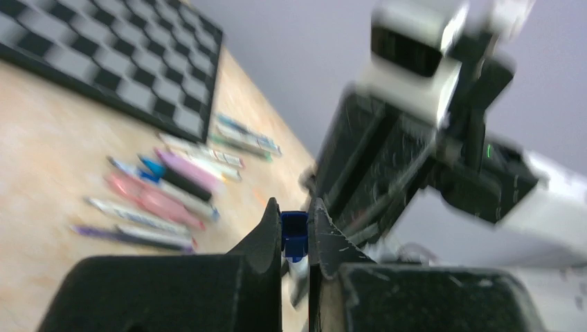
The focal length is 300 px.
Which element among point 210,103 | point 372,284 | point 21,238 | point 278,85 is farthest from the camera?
point 278,85

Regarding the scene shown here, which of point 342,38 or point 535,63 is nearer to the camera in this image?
point 535,63

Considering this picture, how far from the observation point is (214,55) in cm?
54.1

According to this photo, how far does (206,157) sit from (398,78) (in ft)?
1.056

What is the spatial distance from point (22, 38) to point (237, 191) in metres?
0.297

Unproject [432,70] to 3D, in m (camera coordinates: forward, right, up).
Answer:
(0.162, 0.073, 0.052)

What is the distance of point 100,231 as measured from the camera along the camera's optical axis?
29.1cm

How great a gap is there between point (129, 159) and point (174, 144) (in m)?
0.064

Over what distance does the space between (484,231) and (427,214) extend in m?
0.117

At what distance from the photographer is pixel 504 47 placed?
0.488 m

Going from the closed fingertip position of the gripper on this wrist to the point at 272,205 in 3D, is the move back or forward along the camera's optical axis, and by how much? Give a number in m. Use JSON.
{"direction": "back", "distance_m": 0.019}

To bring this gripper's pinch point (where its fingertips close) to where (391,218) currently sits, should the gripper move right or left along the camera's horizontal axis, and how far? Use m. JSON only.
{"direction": "right", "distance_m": 0.064}

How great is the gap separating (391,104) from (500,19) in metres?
0.065

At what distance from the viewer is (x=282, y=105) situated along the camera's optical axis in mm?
654

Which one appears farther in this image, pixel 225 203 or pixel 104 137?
pixel 225 203

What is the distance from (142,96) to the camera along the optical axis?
0.386 metres

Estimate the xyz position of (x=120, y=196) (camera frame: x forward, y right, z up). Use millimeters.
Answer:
(322, -193, -33)

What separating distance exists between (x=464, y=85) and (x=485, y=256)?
58.7 centimetres

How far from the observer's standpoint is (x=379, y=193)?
0.565 ft

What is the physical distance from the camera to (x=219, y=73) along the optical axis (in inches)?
22.15

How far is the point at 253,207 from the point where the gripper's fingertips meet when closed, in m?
0.314

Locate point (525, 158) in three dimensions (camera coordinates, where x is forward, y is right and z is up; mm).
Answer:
(267, 204, 7)

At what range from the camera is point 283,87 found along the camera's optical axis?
67.2cm

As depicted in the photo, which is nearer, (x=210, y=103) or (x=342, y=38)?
(x=210, y=103)

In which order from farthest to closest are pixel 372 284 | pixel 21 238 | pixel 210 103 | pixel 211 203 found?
1. pixel 210 103
2. pixel 211 203
3. pixel 21 238
4. pixel 372 284

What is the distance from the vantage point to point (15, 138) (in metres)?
0.283

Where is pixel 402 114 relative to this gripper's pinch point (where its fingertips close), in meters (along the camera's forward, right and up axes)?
(0.024, 0.060, 0.049)
